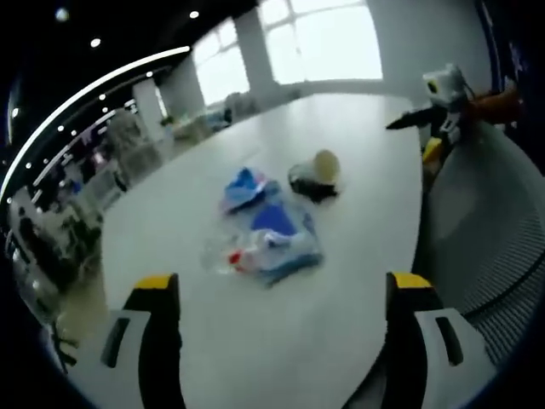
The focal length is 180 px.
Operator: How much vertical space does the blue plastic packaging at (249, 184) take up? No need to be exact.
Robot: 63 millimetres.
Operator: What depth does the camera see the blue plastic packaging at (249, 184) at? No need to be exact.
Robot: 438 millimetres.
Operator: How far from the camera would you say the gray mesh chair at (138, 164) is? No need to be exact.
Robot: 1495 millimetres.
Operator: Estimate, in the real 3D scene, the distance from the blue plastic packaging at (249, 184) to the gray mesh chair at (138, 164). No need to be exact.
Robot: 1843 millimetres.
